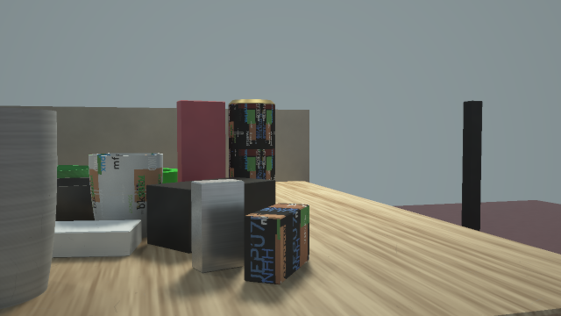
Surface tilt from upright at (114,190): 4°
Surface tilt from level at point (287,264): 90°
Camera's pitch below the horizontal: 3°
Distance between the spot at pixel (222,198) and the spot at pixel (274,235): 5cm
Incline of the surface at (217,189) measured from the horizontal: 90°
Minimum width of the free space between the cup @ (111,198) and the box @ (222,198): 11cm
